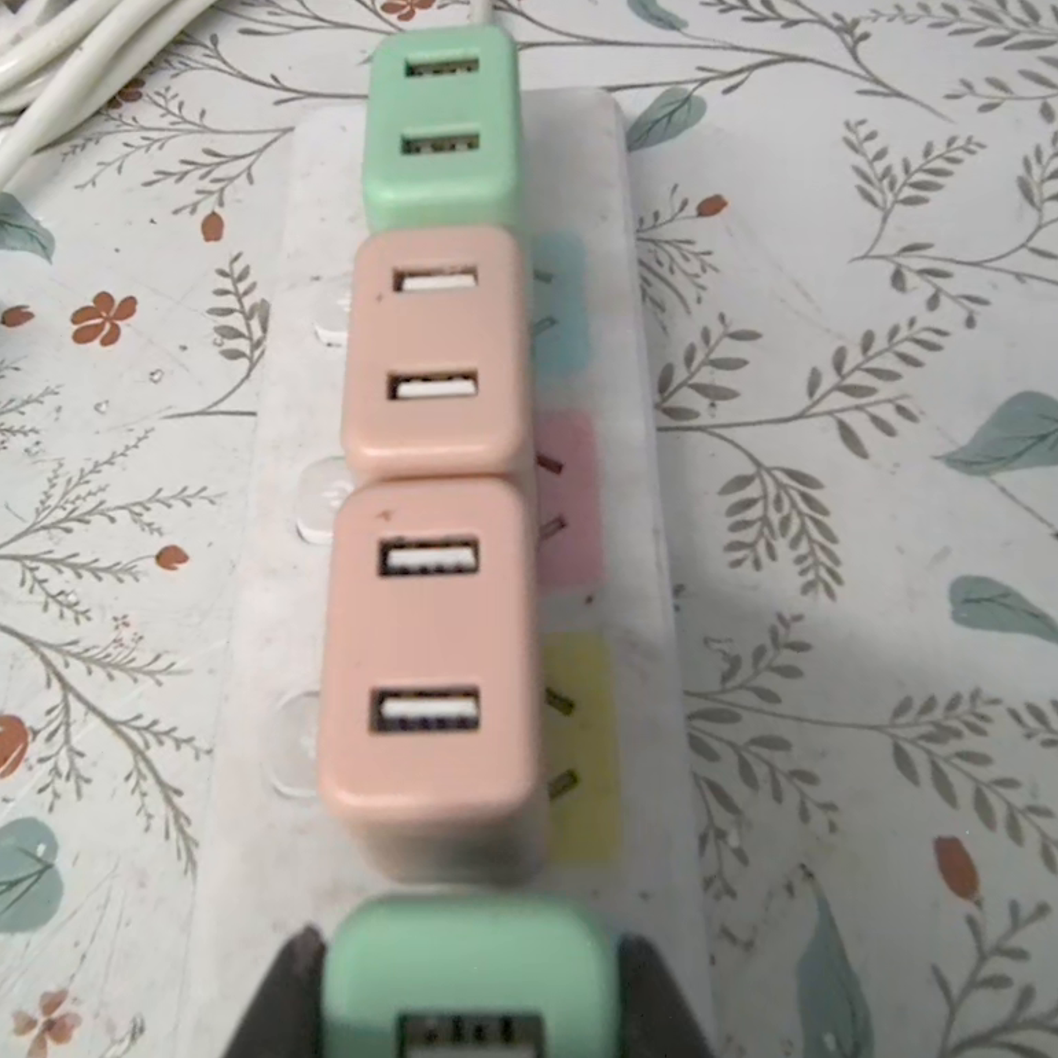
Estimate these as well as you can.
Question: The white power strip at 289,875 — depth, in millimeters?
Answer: 142

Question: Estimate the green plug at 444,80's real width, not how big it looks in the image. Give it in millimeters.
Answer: 25

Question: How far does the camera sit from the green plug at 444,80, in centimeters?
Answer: 15.5

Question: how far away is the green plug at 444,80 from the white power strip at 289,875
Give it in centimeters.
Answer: 12.2

